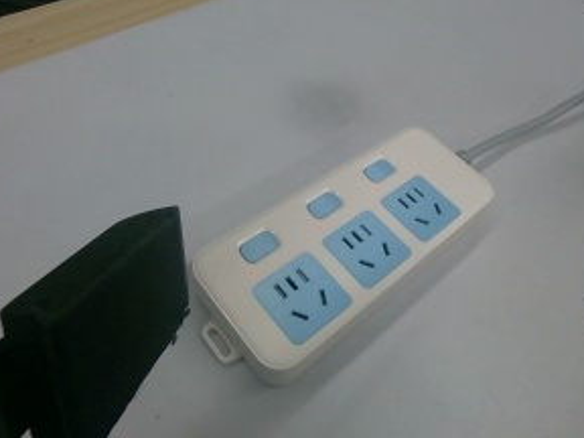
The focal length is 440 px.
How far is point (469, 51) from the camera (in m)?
0.40
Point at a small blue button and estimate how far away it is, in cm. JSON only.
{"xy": [262, 244], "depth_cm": 21.5}
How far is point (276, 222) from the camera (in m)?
0.22
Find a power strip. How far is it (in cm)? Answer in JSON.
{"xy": [301, 270], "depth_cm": 20.9}
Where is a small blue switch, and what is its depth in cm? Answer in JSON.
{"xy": [378, 171], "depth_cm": 25.5}
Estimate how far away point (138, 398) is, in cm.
19.2
